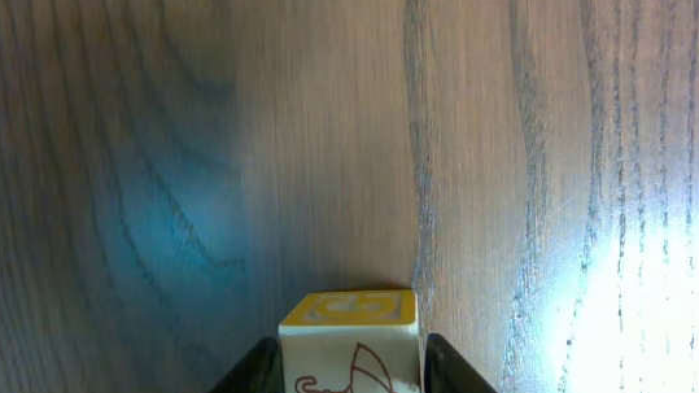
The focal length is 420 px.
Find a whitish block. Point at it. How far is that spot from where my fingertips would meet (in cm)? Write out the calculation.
Where the fingertips would meet: at (344, 373), depth: about 9.5 cm
Whitish block: at (350, 343), depth: about 8.5 cm
Forward = object depth - fingertip depth = 8.5 - 9.5 = -1.0 cm
Right of the fingertips: about 0.1 cm
Down from the fingertips: about -1.0 cm
Distance = sqrt(forward^2 + right^2 + down^2) = sqrt((-1.0)^2 + 0.1^2 + (-1.0)^2) = 1.4 cm
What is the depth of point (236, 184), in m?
0.120
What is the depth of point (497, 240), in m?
0.109
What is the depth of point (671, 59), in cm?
10.0
